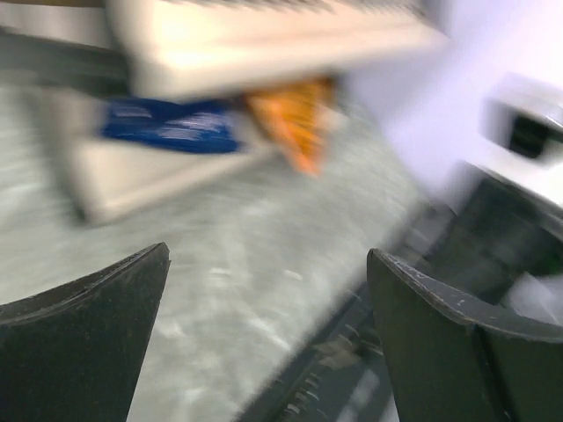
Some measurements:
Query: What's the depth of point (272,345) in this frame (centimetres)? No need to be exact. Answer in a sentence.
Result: Point (272,345) has a depth from the camera of 41 centimetres.
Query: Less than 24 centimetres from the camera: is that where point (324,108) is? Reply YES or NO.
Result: NO
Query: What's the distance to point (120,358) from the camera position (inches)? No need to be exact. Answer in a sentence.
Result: The depth of point (120,358) is 4 inches.
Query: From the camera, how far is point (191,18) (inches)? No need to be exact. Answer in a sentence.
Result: The range from the camera to point (191,18) is 8 inches.
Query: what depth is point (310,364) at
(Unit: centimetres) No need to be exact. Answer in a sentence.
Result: Seen from the camera, point (310,364) lies at a depth of 43 centimetres.
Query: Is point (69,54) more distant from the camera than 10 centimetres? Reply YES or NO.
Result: YES
